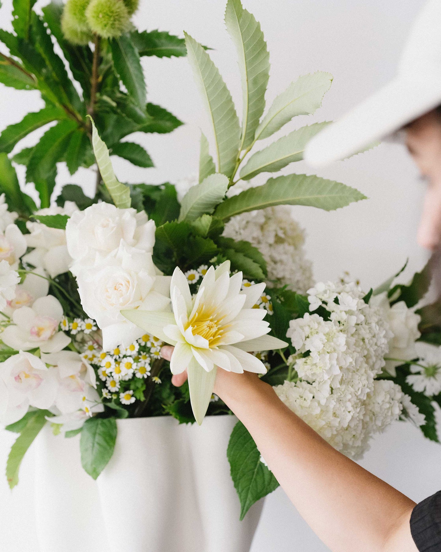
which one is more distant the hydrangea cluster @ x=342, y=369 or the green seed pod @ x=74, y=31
green seed pod
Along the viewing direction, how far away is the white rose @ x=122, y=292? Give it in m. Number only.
0.563
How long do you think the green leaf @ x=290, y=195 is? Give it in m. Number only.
0.144
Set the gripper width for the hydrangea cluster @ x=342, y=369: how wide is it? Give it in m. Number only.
0.111
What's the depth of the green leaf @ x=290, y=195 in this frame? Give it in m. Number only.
0.656
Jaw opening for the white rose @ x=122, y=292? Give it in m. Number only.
0.094
